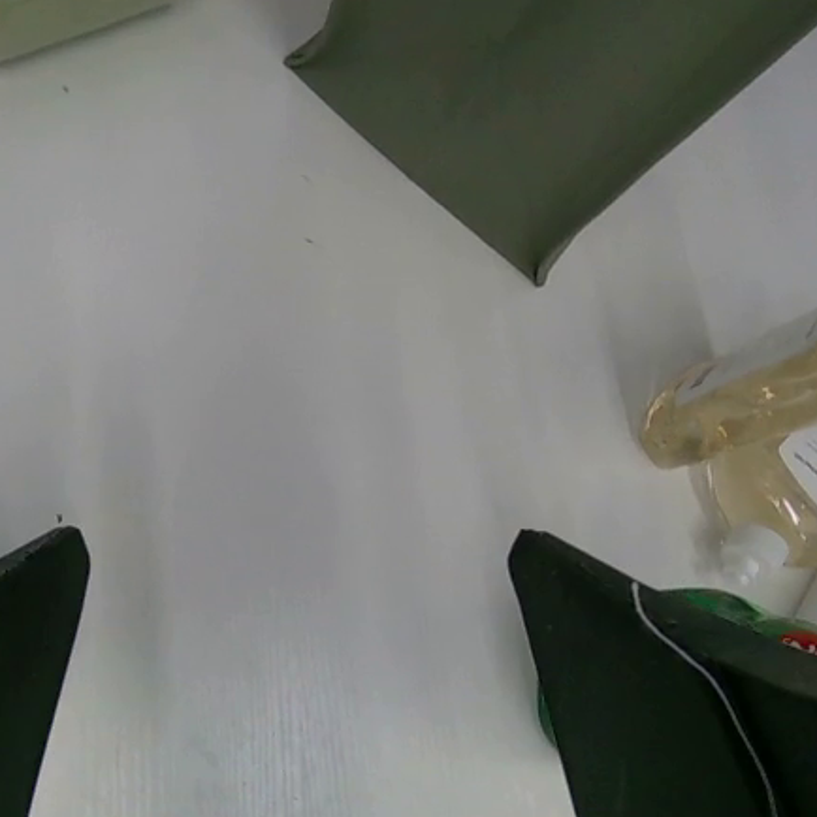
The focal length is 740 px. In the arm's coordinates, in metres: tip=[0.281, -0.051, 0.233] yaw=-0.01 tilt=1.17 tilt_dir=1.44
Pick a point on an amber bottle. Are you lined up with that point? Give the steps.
Amber bottle: pixel (782, 390)
Going straight down, the gripper lands at: (186, 618)
Gap right in the image ≈ 0.281 m
Gap up in the image ≈ 0.112 m
Image right, in the arm's axes = (cos(yaw), sin(yaw)) = (cos(-0.01), sin(-0.01)) = (1.000, -0.010)
Image up, in the arm's axes = (-sin(yaw), cos(yaw)) = (0.010, 1.000)
Move = gap right · image right + gap up · image up = 0.281 · (1.000, -0.010) + 0.112 · (0.010, 1.000) = (0.282, 0.109) m
Target = tip + move = (0.281, -0.051) + (0.282, 0.109) = (0.563, 0.058) m
Distance to move = √(0.282² + 0.109²) = 0.302 m
Lined up (within 0.02 m)? 0.302 ≥ 0.02, so no
